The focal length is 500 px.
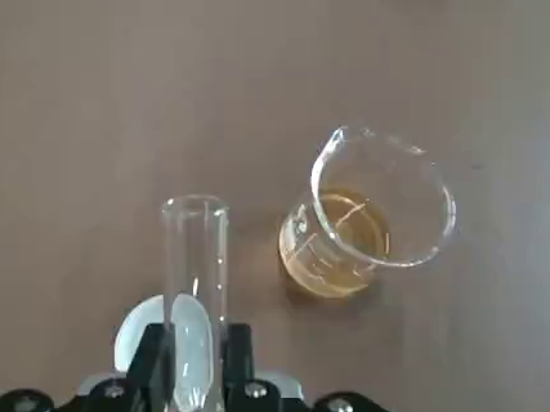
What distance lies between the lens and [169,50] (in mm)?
389

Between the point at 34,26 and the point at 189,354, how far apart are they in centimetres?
33.8

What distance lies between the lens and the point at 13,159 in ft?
1.075

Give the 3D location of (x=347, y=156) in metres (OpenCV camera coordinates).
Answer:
(0.041, -0.029, 0.290)

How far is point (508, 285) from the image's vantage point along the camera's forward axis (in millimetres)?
378

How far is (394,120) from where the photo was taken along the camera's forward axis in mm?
411

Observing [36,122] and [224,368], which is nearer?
[224,368]

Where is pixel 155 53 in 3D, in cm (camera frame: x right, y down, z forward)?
(-9.5, -12.1, 38.5)

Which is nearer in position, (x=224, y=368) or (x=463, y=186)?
(x=224, y=368)

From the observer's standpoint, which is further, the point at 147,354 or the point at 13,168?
the point at 13,168

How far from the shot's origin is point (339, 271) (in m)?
0.292

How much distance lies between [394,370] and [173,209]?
0.249 m

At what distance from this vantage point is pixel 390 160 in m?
0.290

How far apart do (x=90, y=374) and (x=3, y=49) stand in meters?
0.248

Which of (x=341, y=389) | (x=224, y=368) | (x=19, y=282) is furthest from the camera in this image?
(x=341, y=389)

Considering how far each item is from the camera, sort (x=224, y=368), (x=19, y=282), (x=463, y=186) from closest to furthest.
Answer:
(x=224, y=368) → (x=19, y=282) → (x=463, y=186)

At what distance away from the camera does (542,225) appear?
1.326 feet

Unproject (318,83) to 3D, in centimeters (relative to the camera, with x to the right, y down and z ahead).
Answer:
(3.5, -10.0, 40.8)

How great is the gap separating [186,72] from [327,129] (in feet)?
0.391

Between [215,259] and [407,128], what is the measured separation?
312 millimetres

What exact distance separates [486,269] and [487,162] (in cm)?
9.0

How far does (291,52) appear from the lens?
414 millimetres

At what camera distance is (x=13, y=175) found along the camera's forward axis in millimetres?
324
